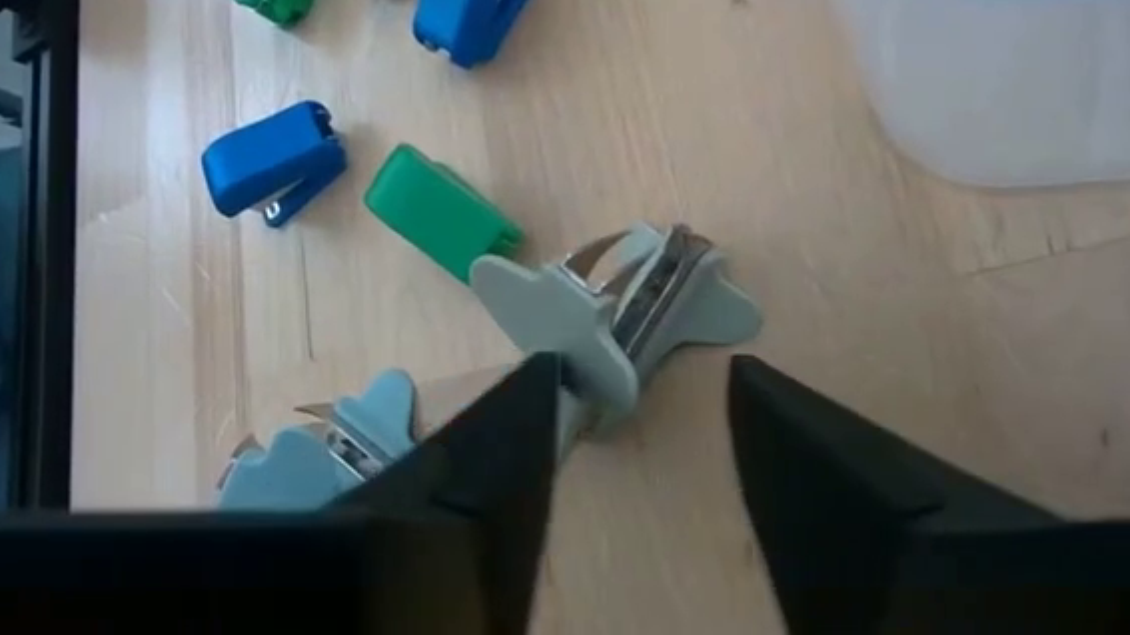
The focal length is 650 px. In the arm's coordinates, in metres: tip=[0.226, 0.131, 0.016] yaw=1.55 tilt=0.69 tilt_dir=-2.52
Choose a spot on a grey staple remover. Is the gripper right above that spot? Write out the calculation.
Grey staple remover: at (623, 306)
Where the gripper would land: (706, 387)
Offset right in the image ≈ -0.010 m
Offset up in the image ≈ 0.015 m
Image right, in the arm's axes = (cos(yaw), sin(yaw)) = (cos(1.55), sin(1.55)) = (0.021, 1.000)
Image up, in the arm's axes = (-sin(yaw), cos(yaw)) = (-1.000, 0.021)
Move = offset right · image right + offset up · image up = -0.010 · (0.021, 1.000) + 0.015 · (-1.000, 0.021) = (-0.015, -0.010) m
Goal = tip + move = (0.226, 0.131) + (-0.015, -0.010) = (0.211, 0.121) m
Distance to move = √((-0.015)² + (-0.010)²) = 0.018 m
Lined up (within 0.02 m)? 0.018 < 0.02, so yes
